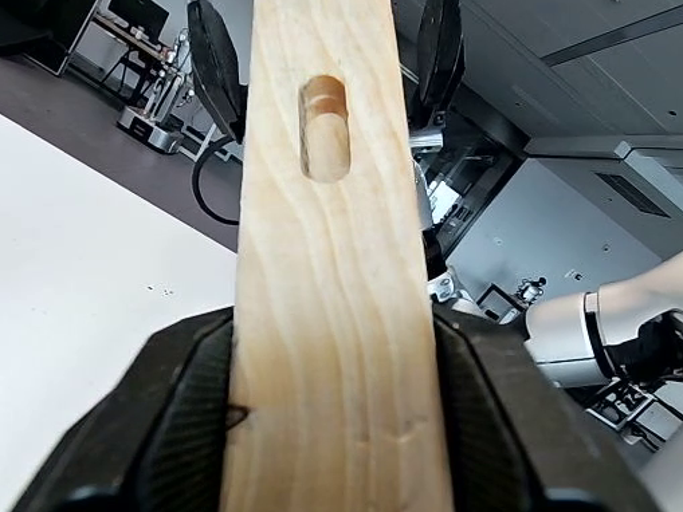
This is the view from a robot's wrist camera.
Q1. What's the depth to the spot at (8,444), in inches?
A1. Seen from the camera, the spot at (8,444) lies at a depth of 8.2 in.

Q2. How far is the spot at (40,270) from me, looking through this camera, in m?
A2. The spot at (40,270) is at a depth of 0.349 m.

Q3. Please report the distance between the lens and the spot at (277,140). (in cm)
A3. The spot at (277,140) has a depth from the camera of 9.6 cm.

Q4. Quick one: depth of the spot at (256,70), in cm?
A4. In this image, the depth of the spot at (256,70) is roughly 10.5 cm.

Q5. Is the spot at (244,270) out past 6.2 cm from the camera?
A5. yes

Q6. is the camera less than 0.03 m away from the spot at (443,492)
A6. no

